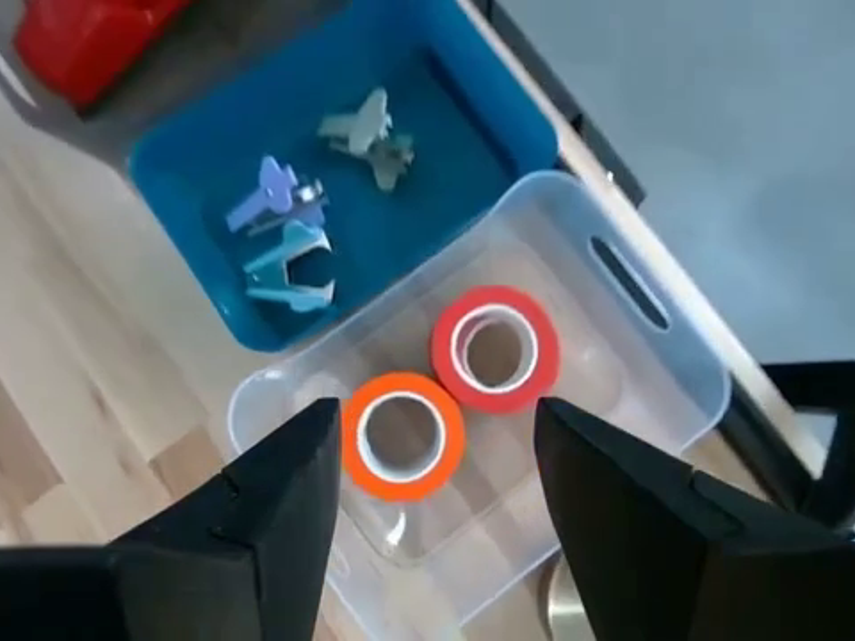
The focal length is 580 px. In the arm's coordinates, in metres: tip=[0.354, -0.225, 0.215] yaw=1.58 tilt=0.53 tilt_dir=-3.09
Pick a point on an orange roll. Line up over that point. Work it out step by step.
Orange roll: pixel (399, 437)
Where the gripper would land: (423, 418)
Error right in the picture ~ -0.012 m
Error up in the picture ~ -0.010 m
Picture right, in the arm's axes = (cos(yaw), sin(yaw)) = (cos(1.58), sin(1.58)) = (-0.009, 1.000)
Picture up, in the arm's axes = (-sin(yaw), cos(yaw)) = (-1.000, -0.009)
Move = error right * picture right + error up * picture up = -0.012 * (-0.009, 1.000) + (-0.010) * (-1.000, -0.009) = (0.010, -0.012) m
Target = tip + move = (0.354, -0.225) + (0.010, -0.012) = (0.364, -0.237) m
Length of the move = sqrt(0.010**2 + (-0.012)**2) = 0.016 m
Lined up before moving (within 0.02 m)? 0.016 < 0.02, so yes
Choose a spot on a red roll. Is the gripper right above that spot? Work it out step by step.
Red roll: pixel (492, 349)
Where the gripper would land: (423, 418)
Error right in the picture ~ 0.036 m
Error up in the picture ~ 0.036 m
Picture right, in the arm's axes = (cos(yaw), sin(yaw)) = (cos(1.58), sin(1.58)) = (-0.009, 1.000)
Picture up, in the arm's axes = (-sin(yaw), cos(yaw)) = (-1.000, -0.009)
Move = error right * picture right + error up * picture up = 0.036 * (-0.009, 1.000) + 0.036 * (-1.000, -0.009) = (-0.036, 0.036) m
Target = tip + move = (0.354, -0.225) + (-0.036, 0.036) = (0.318, -0.189) m
Length of the move = sqrt((-0.036)**2 + 0.036**2) = 0.051 m
Lined up (within 0.02 m)? 0.051 >= 0.02, so no
